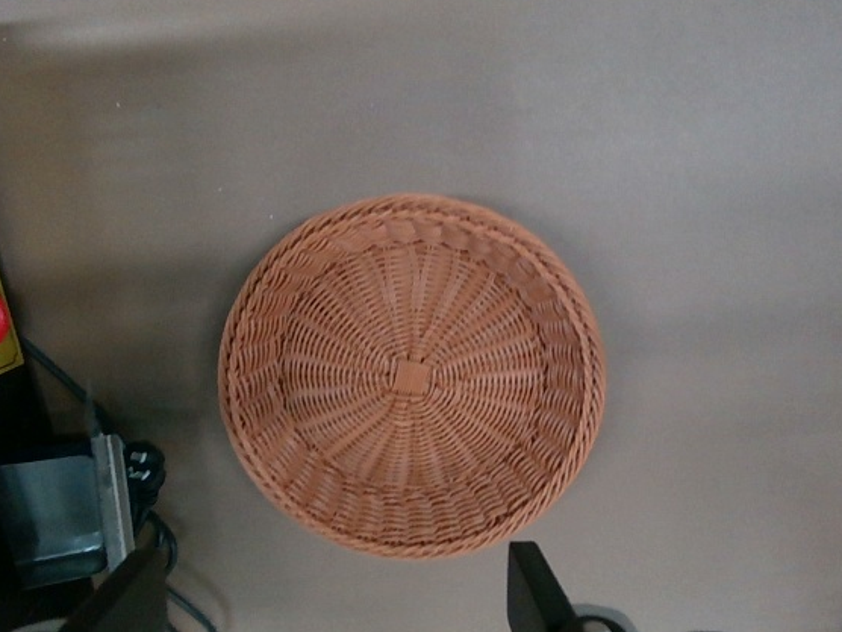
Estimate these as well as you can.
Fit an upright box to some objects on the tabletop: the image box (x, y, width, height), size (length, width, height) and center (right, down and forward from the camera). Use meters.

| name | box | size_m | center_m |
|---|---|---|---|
| round wicker basket | [218, 194, 386, 364] | [0.285, 0.280, 0.056] | [-0.007, 0.053, 0.470] |

